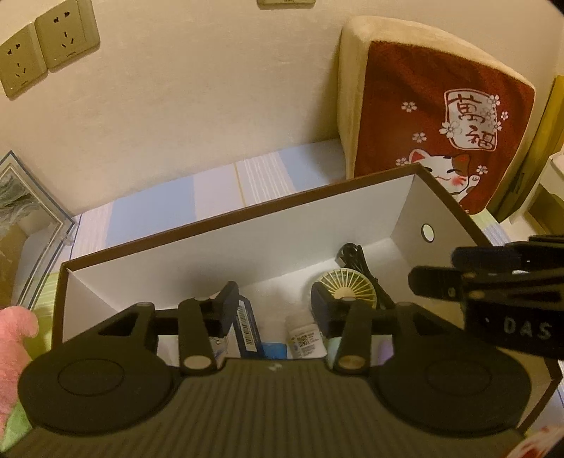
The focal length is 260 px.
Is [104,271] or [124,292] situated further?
[124,292]

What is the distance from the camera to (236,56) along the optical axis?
30.9 cm

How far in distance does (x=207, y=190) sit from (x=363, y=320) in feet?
1.141

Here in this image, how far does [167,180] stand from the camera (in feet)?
1.343

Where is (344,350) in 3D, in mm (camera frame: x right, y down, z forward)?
(19, 35, 65)

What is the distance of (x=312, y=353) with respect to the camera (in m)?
0.209

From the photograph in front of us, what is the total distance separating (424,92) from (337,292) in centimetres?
22.0

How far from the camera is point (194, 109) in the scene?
346mm

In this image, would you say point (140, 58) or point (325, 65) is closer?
point (140, 58)

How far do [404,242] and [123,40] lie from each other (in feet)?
1.425

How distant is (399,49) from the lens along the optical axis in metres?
0.184

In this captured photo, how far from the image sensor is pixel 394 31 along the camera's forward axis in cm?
20.6

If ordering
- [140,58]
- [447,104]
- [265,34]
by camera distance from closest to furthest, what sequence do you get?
[447,104] < [140,58] < [265,34]

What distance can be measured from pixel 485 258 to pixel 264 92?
1.169 ft

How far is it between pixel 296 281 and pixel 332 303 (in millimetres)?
184

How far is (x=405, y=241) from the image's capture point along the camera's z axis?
28.0 cm

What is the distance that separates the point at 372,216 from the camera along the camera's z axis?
0.848 ft

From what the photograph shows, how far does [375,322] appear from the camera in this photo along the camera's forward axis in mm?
85

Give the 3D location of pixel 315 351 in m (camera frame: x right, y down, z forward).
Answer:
(0.035, 0.112, 0.210)

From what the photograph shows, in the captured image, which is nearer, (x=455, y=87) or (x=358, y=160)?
(x=455, y=87)

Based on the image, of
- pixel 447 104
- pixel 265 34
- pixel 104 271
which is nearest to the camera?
pixel 104 271

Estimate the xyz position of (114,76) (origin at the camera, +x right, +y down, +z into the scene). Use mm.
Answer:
(-215, -197, 264)

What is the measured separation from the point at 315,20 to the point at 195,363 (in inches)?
16.37
